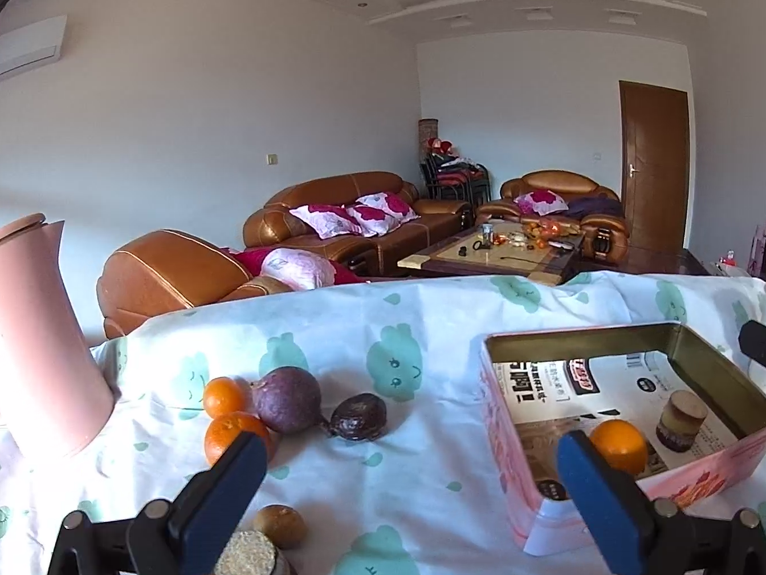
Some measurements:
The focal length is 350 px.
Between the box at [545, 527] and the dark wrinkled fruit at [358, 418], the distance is 13.1cm.
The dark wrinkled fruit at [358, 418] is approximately 3.7cm in width.
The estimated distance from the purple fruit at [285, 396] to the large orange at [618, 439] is 20.5cm.
